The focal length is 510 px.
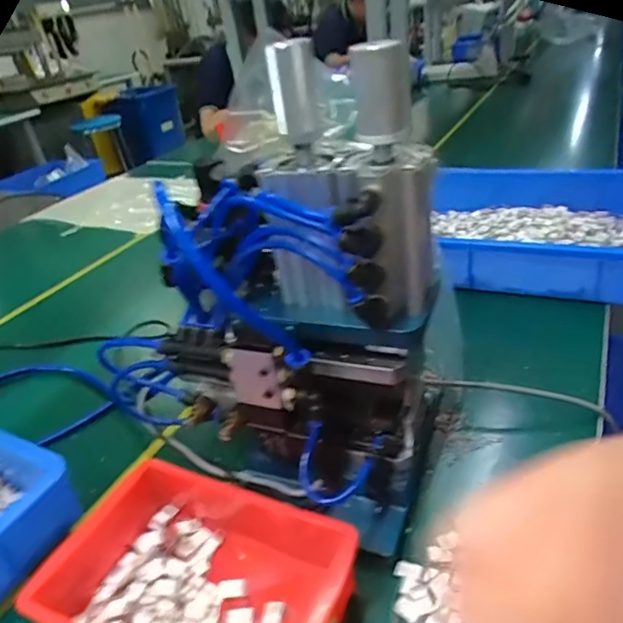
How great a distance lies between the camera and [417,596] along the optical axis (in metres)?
0.36

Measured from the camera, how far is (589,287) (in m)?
0.60

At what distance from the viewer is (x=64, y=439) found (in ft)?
1.78

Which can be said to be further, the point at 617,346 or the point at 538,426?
the point at 617,346

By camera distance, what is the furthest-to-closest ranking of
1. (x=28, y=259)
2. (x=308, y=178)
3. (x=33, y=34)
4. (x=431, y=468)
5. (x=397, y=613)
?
(x=33, y=34)
(x=28, y=259)
(x=431, y=468)
(x=397, y=613)
(x=308, y=178)

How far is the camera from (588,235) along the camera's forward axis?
2.238ft

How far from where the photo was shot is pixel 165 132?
2477mm

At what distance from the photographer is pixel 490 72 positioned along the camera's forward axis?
1511mm

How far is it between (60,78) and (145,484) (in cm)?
212.6

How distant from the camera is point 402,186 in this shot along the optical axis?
0.30 meters

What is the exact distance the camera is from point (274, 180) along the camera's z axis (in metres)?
0.34

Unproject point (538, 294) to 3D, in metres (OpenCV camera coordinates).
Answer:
(0.286, -0.021, 0.645)

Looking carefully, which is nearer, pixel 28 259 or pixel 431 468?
pixel 431 468

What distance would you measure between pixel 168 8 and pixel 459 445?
2.62m

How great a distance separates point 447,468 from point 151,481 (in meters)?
0.25

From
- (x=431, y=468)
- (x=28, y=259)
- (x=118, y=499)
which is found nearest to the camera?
(x=118, y=499)

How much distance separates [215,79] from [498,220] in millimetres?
922

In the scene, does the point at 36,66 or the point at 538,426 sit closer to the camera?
the point at 538,426

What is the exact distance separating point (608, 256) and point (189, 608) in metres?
0.53

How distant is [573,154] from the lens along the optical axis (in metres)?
2.09

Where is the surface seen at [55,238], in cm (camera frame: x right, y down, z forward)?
(-52.3, -14.9, 104.5)

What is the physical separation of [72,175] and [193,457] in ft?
6.94

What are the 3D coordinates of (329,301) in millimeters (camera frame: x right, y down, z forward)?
(13, -7, 370)
